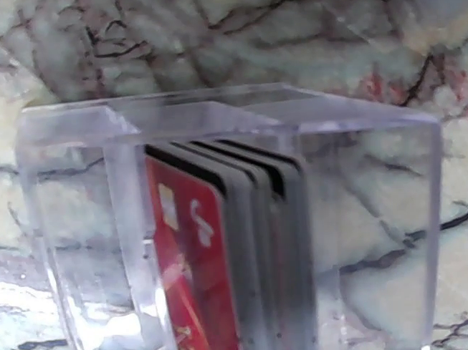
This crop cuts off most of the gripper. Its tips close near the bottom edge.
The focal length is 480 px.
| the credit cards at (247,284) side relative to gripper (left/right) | Left. |
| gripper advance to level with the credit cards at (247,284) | 0.007 m. |
